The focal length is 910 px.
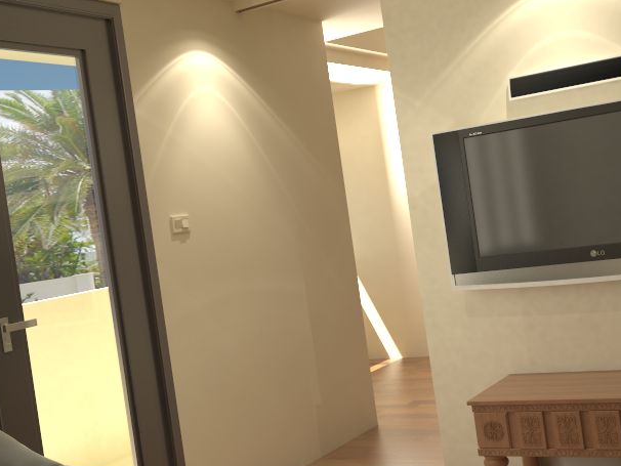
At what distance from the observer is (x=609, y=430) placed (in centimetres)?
354

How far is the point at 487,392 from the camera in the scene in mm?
3965

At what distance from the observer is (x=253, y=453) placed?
4720 millimetres

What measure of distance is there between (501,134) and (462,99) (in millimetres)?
318

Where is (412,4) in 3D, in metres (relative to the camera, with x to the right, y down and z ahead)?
(0.50, -1.12, 4.41)

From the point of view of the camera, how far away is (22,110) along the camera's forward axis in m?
3.79

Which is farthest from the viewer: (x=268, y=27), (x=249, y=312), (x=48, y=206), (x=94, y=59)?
(x=268, y=27)

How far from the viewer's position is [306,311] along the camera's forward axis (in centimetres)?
527

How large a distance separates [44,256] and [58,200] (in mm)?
255

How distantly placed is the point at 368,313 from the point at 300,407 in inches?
133

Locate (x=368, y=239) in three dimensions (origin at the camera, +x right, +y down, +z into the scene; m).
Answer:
(0.54, 0.06, 8.37)

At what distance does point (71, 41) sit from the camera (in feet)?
13.2

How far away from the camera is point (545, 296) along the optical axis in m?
4.17

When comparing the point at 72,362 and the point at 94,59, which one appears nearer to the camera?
the point at 72,362

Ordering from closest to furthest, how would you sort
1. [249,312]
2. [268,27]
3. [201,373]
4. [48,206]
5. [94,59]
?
[48,206], [94,59], [201,373], [249,312], [268,27]

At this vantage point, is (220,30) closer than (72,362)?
No

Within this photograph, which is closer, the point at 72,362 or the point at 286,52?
the point at 72,362

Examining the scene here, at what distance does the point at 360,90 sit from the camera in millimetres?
8284

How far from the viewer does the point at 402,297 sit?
823 centimetres

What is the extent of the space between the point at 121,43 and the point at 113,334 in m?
1.33

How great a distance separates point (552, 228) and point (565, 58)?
771 mm

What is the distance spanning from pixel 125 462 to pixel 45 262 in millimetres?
959

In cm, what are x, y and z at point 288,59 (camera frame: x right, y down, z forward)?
(-13, -103, 541)
